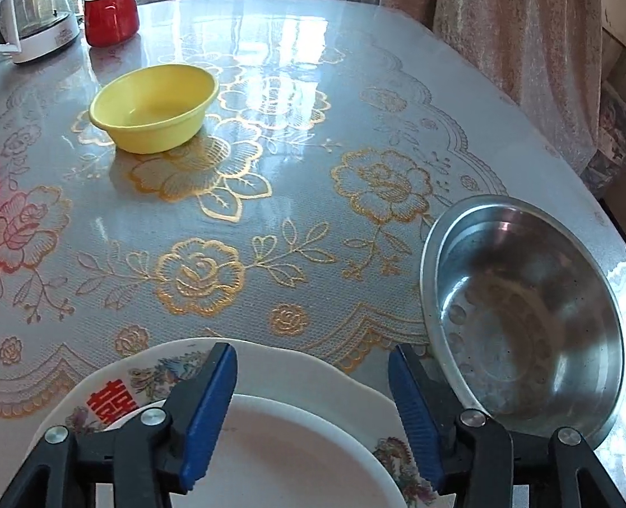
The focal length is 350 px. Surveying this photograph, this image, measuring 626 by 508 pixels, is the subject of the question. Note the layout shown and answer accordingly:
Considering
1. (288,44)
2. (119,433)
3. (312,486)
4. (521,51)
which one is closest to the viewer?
(119,433)

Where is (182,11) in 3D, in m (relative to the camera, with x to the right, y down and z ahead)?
(-0.243, -0.455, 0.492)

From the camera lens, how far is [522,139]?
385mm

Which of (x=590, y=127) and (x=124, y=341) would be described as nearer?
(x=124, y=341)

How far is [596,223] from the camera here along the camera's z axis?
12.59 inches

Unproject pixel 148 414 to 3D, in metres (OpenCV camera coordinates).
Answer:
(-0.041, 0.040, 0.073)

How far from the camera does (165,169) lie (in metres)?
0.25

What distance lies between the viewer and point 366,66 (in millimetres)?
415

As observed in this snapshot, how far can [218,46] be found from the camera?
400 mm

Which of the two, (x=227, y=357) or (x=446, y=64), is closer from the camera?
(x=227, y=357)

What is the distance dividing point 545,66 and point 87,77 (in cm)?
122.9

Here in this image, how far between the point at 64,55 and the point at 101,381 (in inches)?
21.23

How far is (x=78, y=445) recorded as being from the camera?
0.206 ft

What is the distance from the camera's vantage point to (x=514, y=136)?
38.5 centimetres

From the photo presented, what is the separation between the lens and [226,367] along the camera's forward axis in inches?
4.05

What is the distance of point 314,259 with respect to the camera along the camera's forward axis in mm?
227

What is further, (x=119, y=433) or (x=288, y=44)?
(x=288, y=44)

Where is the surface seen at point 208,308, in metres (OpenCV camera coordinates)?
(-0.062, 0.032, 0.196)

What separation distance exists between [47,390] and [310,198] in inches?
8.90

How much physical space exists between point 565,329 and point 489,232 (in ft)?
0.33

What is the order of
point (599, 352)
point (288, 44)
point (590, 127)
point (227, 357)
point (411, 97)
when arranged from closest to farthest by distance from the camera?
point (227, 357), point (599, 352), point (411, 97), point (288, 44), point (590, 127)

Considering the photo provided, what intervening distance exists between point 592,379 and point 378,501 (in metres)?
0.18

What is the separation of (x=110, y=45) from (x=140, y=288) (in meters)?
0.43
